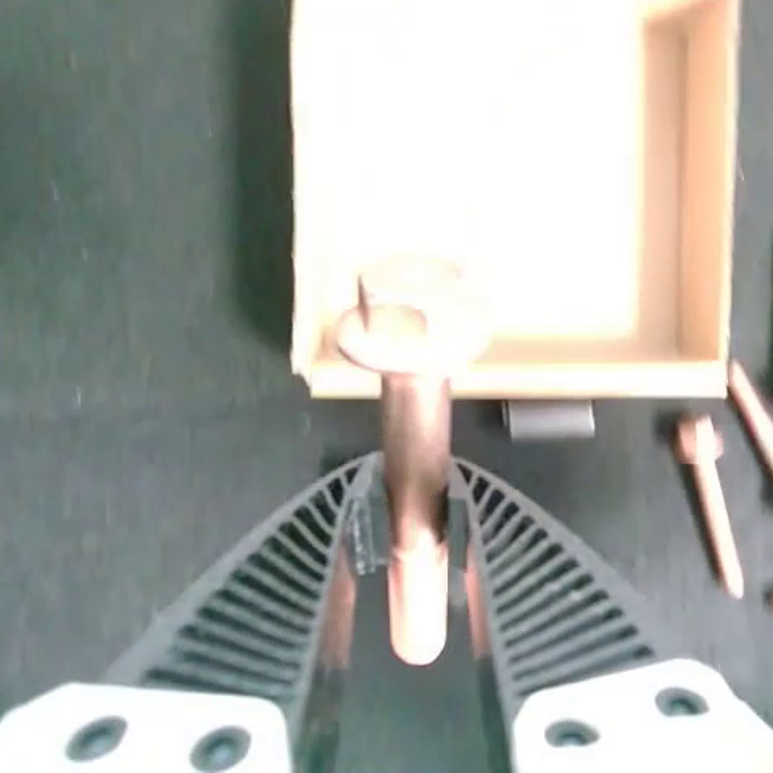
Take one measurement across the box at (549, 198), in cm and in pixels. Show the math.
Real size ≈ 15.4 cm
Edge pixels: (295, 198), (731, 198)
Apparent size = 731 - 295 = 436 px
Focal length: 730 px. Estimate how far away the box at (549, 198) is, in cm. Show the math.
Depth = focal length * real size / apparent size = 730 * 15.4 / 436 = 25.8 cm
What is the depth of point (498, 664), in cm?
8.2
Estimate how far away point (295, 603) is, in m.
0.091
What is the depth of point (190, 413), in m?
0.275
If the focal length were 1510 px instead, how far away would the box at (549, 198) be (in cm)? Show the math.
Depth = focal length * real size / apparent size = 1510 * 15.4 / 436 = 53.3 cm
